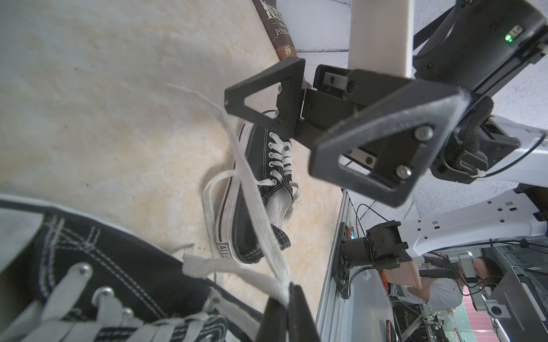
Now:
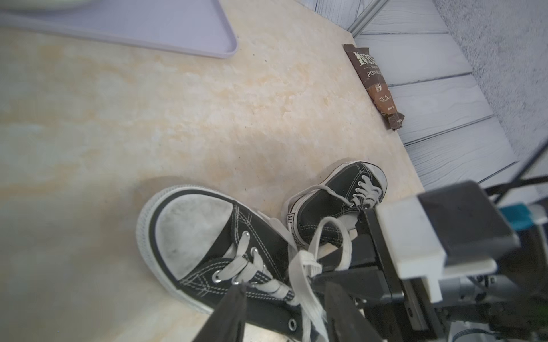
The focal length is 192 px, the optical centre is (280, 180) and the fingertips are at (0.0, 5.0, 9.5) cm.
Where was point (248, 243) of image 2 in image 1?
[84, 283]
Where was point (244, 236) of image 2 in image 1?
[75, 272]
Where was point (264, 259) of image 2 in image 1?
[128, 301]
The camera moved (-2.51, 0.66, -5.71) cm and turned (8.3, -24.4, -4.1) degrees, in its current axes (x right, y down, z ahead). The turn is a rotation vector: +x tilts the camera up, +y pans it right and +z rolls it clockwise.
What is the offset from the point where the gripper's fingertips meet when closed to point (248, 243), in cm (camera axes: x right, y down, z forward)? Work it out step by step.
Same point in image 1: (84, 283)
Lens distortion: small
Without the rotation = (84, 283) rotated by (-8.3, 24.4, 4.1) degrees = (192, 278)
Shift in x = 192 - 248 = -56 px
Pixels from centre = 192 - 280 = -88 px
Depth = (focal length * move right - pixels from centre * move ahead) / shift = (192 * (-2.51) - (-88) * (-5.71)) / (-56) = (-481.92 - 502.48) / (-56) = -984.4 / (-56) = 17.6 cm
Right of the camera ~ -2.9 cm
Down from the camera ~ 5.4 cm
From the fingertips = (right, down, depth) - fingertips = (-2.9, 5.4, 17.6) - (0.0, 5.0, 9.5) = (-2.9, 0.4, 8.1) cm
Between the fingers? no
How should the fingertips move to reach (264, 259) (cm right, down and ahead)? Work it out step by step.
Same point in image 1: (128, 301)
Lens distortion: small
Without the rotation = (128, 301) rotated by (-8.3, 24.4, 4.1) degrees = (217, 304)
Shift in x = 217 - 264 = -47 px
Pixels from centre = 217 - 280 = -63 px
Depth = (focal length * move right - pixels from centre * move ahead) / shift = (192 * (-2.51) - (-63) * (-5.71)) / (-47) = (-481.92 - 359.73) / (-47) = -841.65 / (-47) = 17.9 cm
Right of the camera ~ -1.4 cm
Down from the camera ~ 6.9 cm
From the fingertips = (right, down, depth) - fingertips = (-1.4, 6.9, 17.9) - (0.0, 5.0, 9.5) = (-1.4, 1.9, 8.4) cm
Between the fingers? no
